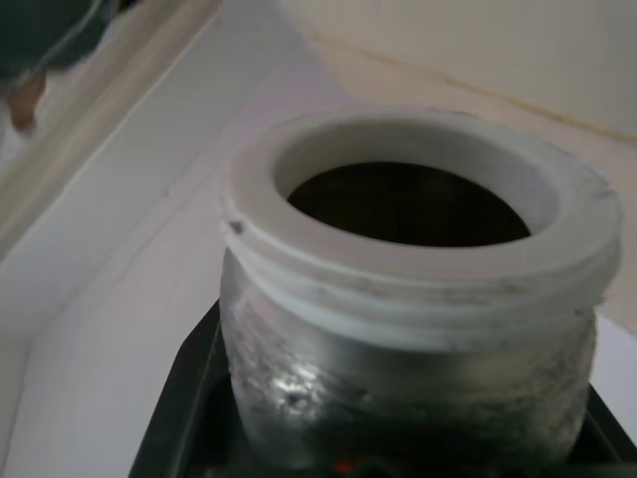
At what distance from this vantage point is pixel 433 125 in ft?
0.197

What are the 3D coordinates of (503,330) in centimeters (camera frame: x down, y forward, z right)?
(1.2, 5.0, 2.4)

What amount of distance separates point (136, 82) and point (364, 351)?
88.0 centimetres

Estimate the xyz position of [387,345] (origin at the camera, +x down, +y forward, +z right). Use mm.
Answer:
(14, 52, 9)

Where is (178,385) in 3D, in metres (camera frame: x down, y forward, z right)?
(0.023, 0.061, -0.022)

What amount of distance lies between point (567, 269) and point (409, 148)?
2.9 cm

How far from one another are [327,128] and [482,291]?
32 mm

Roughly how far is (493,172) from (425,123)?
1.4 cm

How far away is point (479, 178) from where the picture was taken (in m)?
0.065

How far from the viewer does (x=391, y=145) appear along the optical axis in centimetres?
6.3

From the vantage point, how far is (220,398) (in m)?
0.062

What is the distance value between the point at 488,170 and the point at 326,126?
0.027 metres

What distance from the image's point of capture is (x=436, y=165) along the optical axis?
6.6cm

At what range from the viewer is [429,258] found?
0.172 feet

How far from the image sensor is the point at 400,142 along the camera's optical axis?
0.063 metres

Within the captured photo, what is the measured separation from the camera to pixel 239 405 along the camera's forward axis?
61mm

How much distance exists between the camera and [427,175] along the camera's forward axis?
6.8 centimetres
